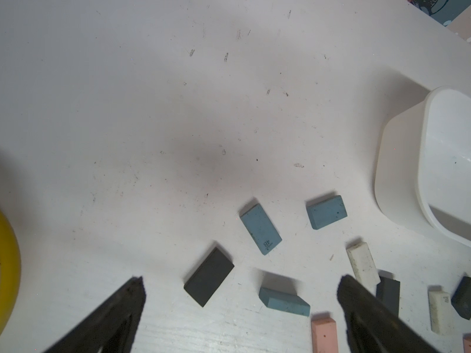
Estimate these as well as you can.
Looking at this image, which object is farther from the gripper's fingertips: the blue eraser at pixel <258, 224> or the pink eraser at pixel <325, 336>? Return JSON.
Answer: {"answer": "pink eraser"}
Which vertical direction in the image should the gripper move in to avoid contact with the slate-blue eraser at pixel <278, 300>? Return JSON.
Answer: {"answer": "up"}
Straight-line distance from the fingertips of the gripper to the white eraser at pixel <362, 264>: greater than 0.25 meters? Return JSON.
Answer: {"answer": false}
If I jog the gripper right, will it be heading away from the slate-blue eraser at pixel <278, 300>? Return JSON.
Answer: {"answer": false}
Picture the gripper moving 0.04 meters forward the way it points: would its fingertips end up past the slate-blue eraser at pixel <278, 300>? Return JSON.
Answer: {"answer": false}
